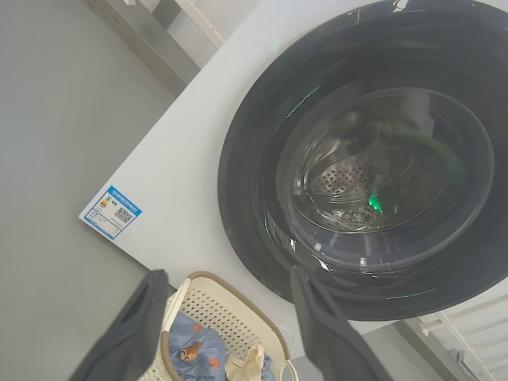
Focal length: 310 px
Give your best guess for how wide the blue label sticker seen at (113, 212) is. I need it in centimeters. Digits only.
6.3
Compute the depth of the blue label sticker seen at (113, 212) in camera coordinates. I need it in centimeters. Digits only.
54.4
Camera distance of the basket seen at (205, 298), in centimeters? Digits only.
61.6
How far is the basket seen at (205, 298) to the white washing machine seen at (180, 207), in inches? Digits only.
7.9
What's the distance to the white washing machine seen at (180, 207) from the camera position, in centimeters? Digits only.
52.3
